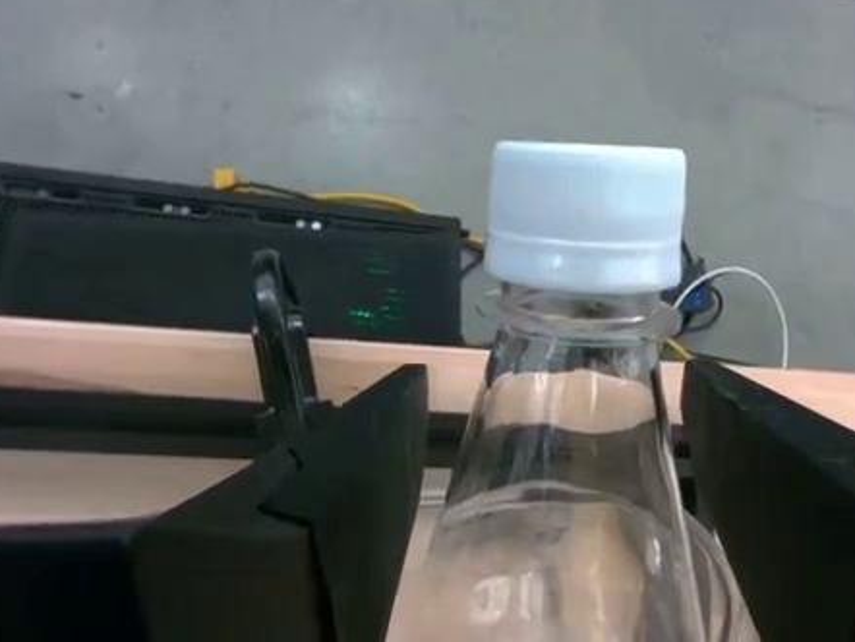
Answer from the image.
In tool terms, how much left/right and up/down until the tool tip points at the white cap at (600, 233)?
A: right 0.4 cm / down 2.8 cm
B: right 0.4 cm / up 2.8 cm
B

